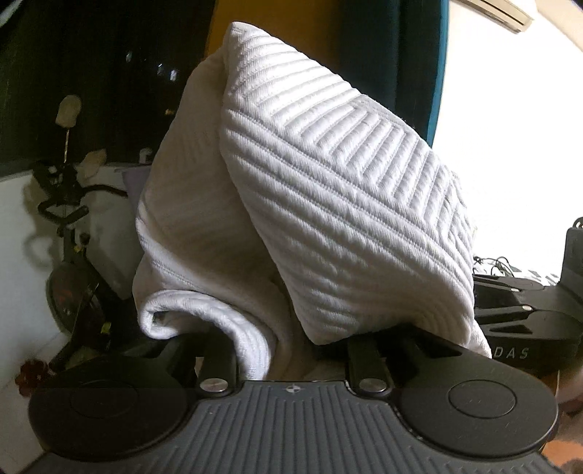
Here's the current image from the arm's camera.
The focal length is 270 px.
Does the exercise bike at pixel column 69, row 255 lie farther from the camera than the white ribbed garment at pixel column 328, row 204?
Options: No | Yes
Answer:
Yes
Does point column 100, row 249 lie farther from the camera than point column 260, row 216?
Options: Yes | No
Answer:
Yes
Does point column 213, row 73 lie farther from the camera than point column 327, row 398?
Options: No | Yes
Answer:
Yes
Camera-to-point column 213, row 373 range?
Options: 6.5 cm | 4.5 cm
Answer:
6.5 cm
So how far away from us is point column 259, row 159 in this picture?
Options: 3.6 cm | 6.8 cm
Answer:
6.8 cm
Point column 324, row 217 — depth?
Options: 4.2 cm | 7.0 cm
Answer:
7.0 cm
